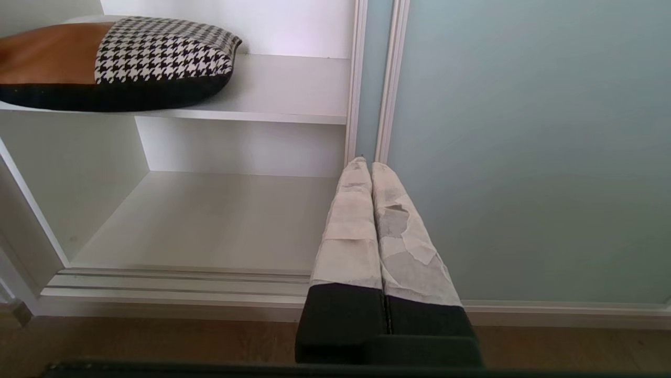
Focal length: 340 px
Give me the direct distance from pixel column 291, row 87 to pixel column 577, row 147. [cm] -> 56.7 cm
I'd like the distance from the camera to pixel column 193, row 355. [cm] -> 77.1 cm
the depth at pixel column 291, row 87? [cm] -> 75.2 cm
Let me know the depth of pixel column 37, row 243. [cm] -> 78.9 cm
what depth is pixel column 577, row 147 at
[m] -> 0.583 m
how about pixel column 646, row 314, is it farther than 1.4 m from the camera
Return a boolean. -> false
